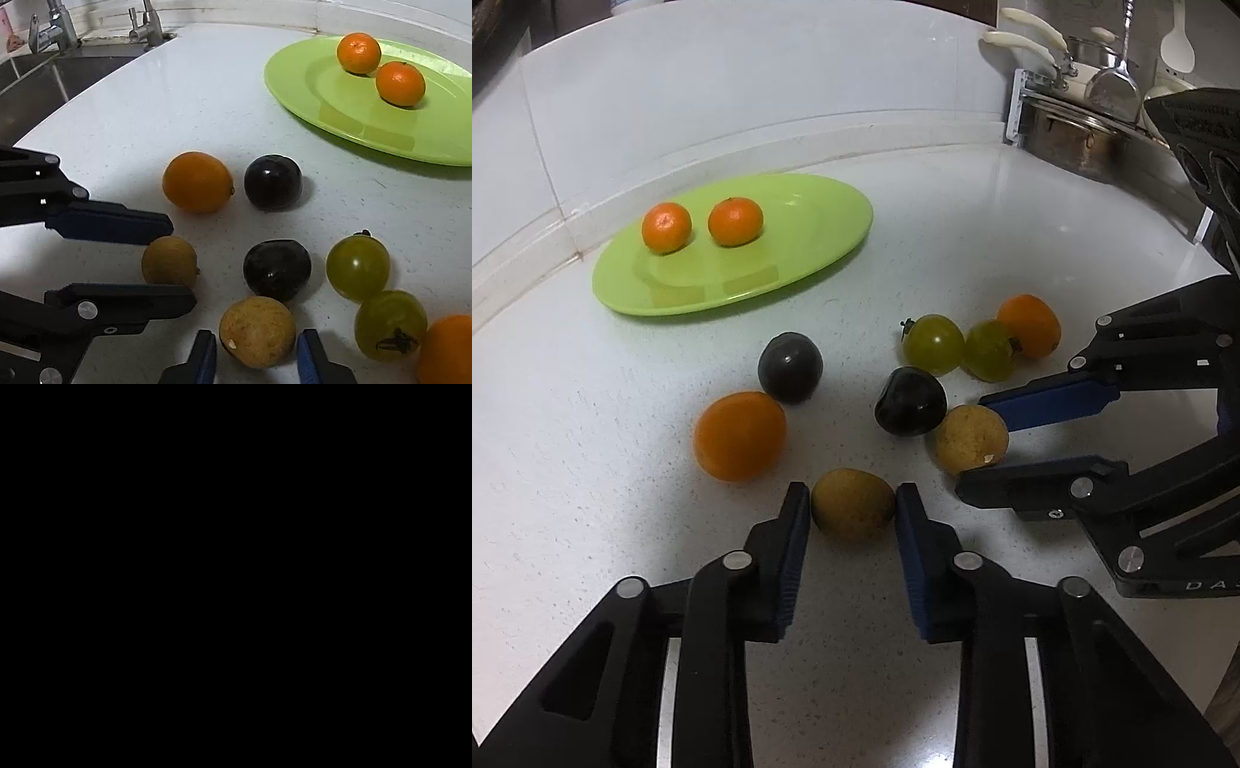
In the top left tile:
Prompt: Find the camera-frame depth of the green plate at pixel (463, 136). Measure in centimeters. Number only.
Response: 19.3

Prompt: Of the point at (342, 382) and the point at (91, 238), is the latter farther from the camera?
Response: Yes.

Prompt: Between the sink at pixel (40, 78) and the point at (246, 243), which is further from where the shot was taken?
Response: sink at pixel (40, 78)

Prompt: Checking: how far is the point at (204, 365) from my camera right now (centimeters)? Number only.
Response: 8.9

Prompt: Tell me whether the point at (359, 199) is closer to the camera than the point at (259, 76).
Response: Yes.

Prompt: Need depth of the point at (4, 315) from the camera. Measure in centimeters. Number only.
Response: 7.4

